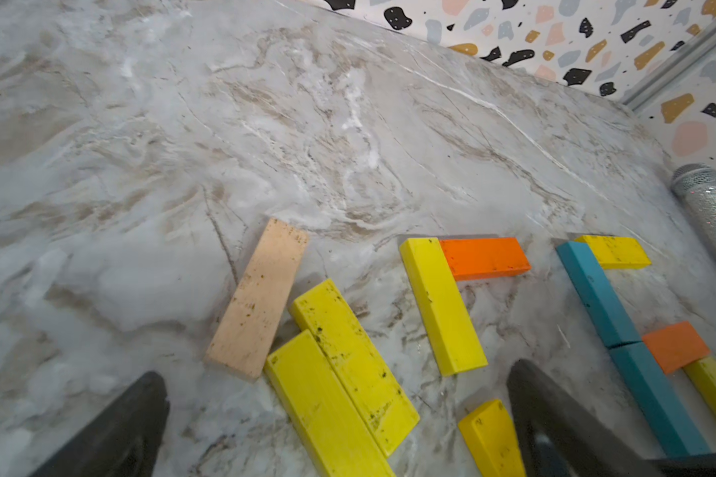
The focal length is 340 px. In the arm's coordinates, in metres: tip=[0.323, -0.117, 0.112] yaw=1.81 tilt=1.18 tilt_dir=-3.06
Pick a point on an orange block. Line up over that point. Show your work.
Orange block: at (485, 257)
Spot straight below the gripper: (252, 431)
Gap right in the picture ≈ 0.172 m
Gap up in the picture ≈ 0.115 m
Picture right, in the arm's axes = (cos(yaw), sin(yaw)) = (cos(1.81), sin(1.81)) = (-0.237, 0.972)
Picture up, in the arm's axes = (-sin(yaw), cos(yaw)) = (-0.972, -0.237)
Move = gap right × picture right + gap up × picture up = 0.172 × (-0.237, 0.972) + 0.115 × (-0.972, -0.237) = (-0.153, 0.140) m
Goal = tip + move = (0.323, -0.117) + (-0.153, 0.140) = (0.170, 0.023) m
Distance to move = √((-0.153)² + 0.140²) = 0.207 m
Already lined up (within 0.02 m)? 0.207 ≥ 0.02, so no
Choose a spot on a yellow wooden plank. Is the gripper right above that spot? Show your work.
Yellow wooden plank: at (455, 342)
Spot straight below the gripper: (252, 431)
Gap right in the picture ≈ 0.123 m
Gap up in the picture ≈ 0.047 m
Picture right, in the arm's axes = (cos(yaw), sin(yaw)) = (cos(1.81), sin(1.81)) = (-0.237, 0.972)
Picture up, in the arm's axes = (-sin(yaw), cos(yaw)) = (-0.972, -0.237)
Move = gap right × picture right + gap up × picture up = 0.123 × (-0.237, 0.972) + 0.047 × (-0.972, -0.237) = (-0.075, 0.108) m
Goal = tip + move = (0.323, -0.117) + (-0.075, 0.108) = (0.248, -0.009) m
Distance to move = √((-0.075)² + 0.108²) = 0.131 m
Lined up (within 0.02 m)? 0.131 ≥ 0.02, so no
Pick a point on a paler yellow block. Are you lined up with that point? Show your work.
Paler yellow block: at (321, 311)
Spot straight below the gripper: (252, 431)
Gap right in the picture ≈ 0.031 m
Gap up in the picture ≈ 0.056 m
Picture right, in the arm's axes = (cos(yaw), sin(yaw)) = (cos(1.81), sin(1.81)) = (-0.237, 0.972)
Picture up, in the arm's axes = (-sin(yaw), cos(yaw)) = (-0.972, -0.237)
Move = gap right × picture right + gap up × picture up = 0.031 × (-0.237, 0.972) + 0.056 × (-0.972, -0.237) = (-0.062, 0.017) m
Goal = tip + move = (0.323, -0.117) + (-0.062, 0.017) = (0.261, -0.100) m
Distance to move = √((-0.062)² + 0.017²) = 0.064 m
Lined up (within 0.02 m)? 0.064 ≥ 0.02, so no
